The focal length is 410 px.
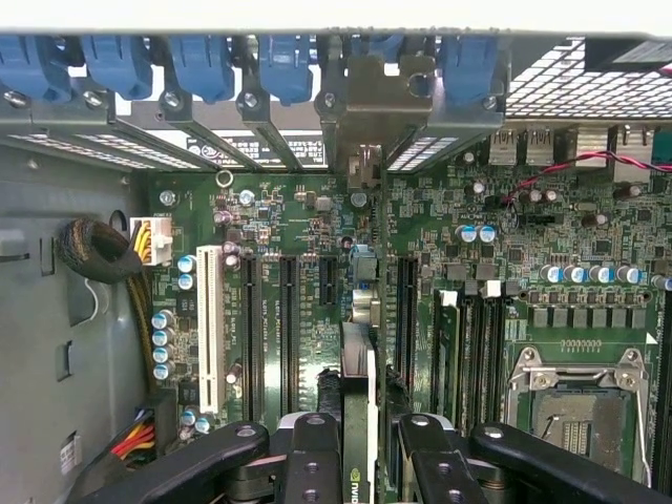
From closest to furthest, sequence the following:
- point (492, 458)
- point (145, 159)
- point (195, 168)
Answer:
point (492, 458) < point (145, 159) < point (195, 168)

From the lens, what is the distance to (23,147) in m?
0.133

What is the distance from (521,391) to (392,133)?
0.555 ft

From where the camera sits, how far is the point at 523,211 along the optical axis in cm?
21.4

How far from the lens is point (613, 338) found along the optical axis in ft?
0.721

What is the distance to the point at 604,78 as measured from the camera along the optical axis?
12.7cm

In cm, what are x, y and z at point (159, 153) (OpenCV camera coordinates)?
(-6.7, -3.9, 15.8)

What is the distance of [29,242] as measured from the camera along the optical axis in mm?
144

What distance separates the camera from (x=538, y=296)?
21.8cm

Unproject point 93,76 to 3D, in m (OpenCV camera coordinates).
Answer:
(-0.056, -0.042, 0.095)

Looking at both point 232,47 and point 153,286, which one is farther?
point 153,286

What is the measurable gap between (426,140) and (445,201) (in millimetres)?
94

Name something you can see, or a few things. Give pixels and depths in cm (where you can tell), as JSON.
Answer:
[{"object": "gpu", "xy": [356, 368]}, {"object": "motherboard", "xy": [440, 211], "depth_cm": 21.5}]

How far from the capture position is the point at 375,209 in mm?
216

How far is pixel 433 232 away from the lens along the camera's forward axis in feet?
0.710

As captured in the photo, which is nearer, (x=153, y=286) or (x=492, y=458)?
(x=492, y=458)

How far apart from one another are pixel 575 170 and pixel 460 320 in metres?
0.093

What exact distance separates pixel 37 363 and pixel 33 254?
0.040 m
